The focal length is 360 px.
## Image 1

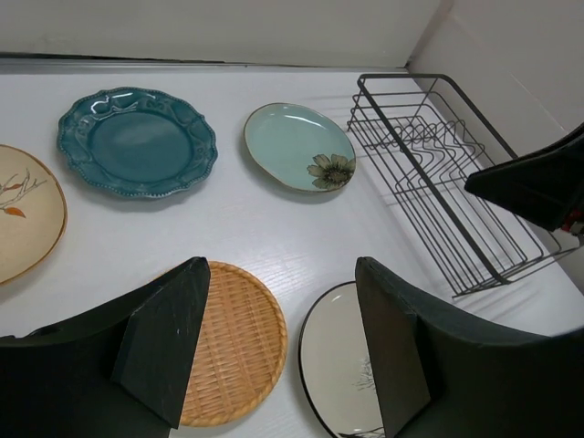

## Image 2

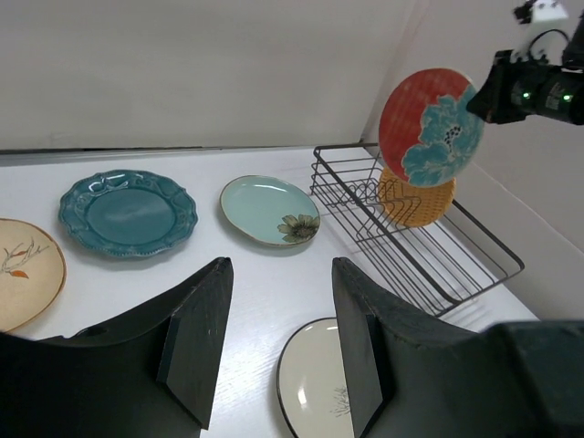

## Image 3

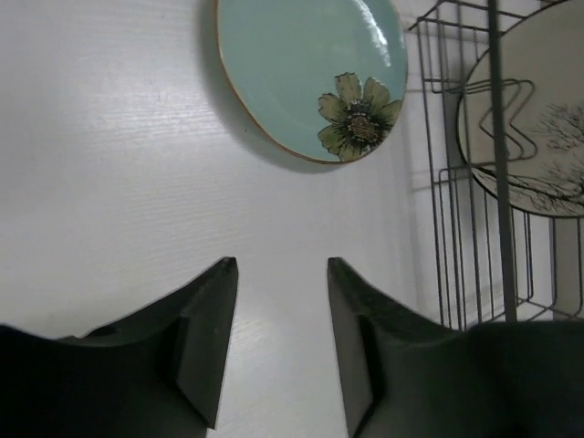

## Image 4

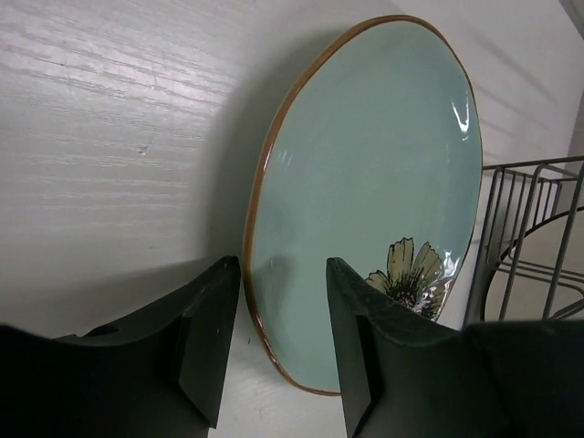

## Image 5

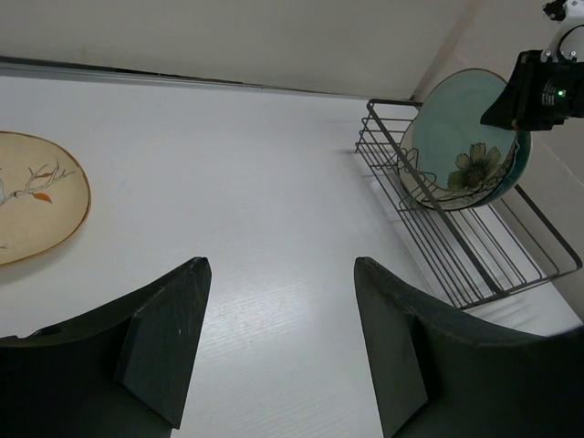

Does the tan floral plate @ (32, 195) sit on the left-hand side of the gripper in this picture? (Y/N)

Y

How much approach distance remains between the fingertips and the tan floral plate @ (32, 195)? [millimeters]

209 mm

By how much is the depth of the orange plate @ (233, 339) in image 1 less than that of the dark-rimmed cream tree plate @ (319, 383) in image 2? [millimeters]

77 mm

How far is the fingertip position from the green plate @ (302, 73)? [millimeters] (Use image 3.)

225 mm

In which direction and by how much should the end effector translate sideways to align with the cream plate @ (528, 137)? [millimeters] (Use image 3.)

Right by 256 mm

